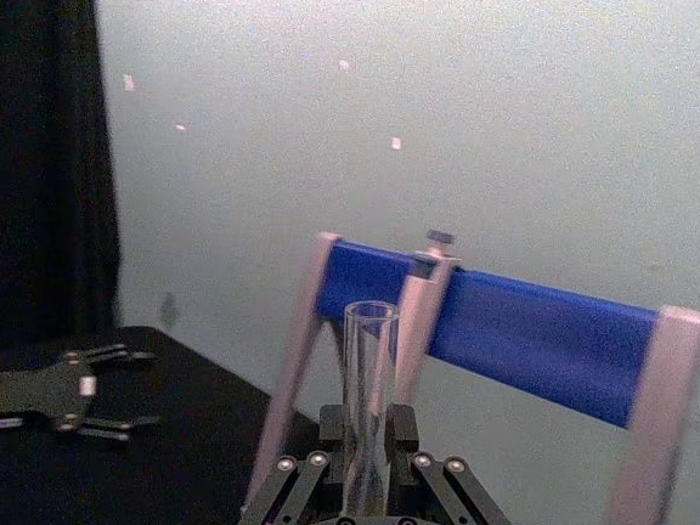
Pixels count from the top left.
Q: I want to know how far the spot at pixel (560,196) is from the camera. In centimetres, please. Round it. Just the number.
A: 40
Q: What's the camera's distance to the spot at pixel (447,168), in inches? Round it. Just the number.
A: 18
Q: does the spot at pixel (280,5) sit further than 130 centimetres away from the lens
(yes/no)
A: No
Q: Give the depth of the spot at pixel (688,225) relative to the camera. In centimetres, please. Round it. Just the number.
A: 34
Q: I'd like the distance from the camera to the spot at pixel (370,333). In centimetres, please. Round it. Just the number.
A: 14
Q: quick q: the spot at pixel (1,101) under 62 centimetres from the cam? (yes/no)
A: No
